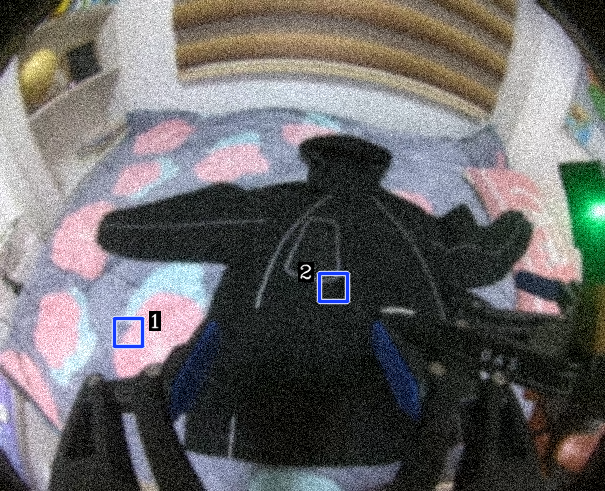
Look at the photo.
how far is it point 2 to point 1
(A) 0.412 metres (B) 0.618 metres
(A)
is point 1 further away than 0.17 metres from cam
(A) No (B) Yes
(B)
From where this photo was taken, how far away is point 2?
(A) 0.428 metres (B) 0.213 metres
(A)
